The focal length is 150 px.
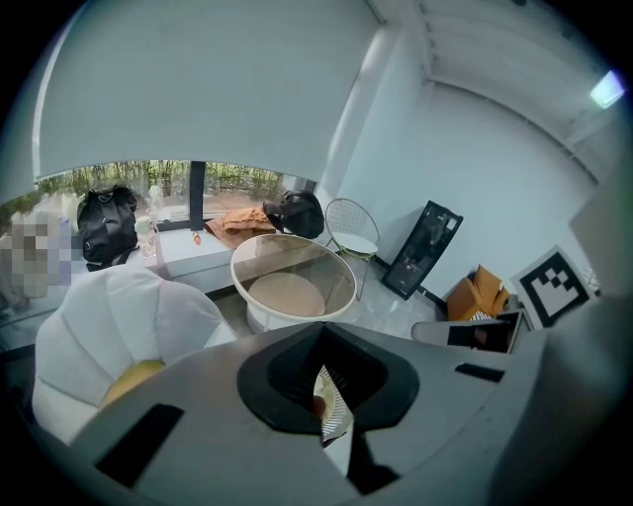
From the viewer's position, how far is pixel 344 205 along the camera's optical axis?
124.8 centimetres

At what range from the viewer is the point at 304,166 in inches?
39.21

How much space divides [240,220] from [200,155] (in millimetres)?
400

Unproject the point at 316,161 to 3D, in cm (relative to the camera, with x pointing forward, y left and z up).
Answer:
(104.5, 2.2, 70.0)

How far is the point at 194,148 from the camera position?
18.68 inches

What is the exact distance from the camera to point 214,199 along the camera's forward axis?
2.904ft

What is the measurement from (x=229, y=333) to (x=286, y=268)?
67.6 centimetres

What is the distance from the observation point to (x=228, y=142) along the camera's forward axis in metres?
0.573

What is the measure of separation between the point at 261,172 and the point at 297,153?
0.353 metres

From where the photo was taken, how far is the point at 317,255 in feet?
3.207

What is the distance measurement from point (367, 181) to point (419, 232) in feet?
2.451

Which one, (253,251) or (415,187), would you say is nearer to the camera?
(253,251)

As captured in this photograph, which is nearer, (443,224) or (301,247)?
(301,247)

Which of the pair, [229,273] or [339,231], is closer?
[229,273]

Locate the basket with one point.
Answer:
[334,401]

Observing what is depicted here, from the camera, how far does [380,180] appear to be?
1623mm

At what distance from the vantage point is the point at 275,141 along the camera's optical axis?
0.740m

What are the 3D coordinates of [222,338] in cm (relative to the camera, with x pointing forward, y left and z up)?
(40.2, 31.9, -28.6)
